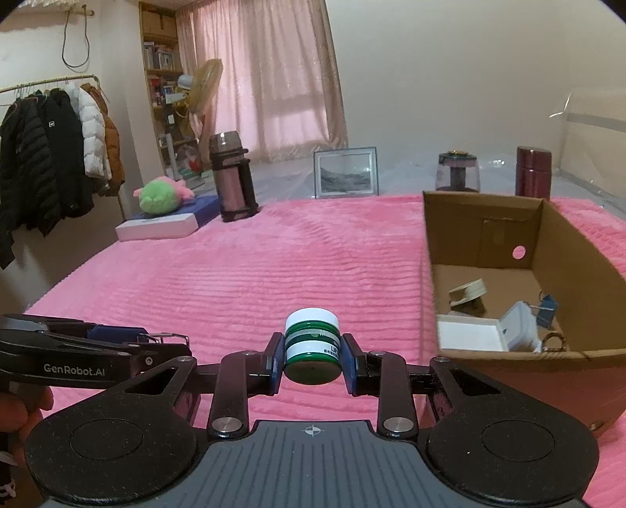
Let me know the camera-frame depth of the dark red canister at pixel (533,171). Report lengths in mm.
585 mm
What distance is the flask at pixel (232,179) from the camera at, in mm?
859 mm
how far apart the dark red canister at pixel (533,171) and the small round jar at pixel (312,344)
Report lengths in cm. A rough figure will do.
80 cm
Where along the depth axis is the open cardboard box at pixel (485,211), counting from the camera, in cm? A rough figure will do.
39 cm
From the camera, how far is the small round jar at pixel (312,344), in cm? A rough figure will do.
13 cm
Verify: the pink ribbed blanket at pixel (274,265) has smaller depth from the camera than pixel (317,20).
yes
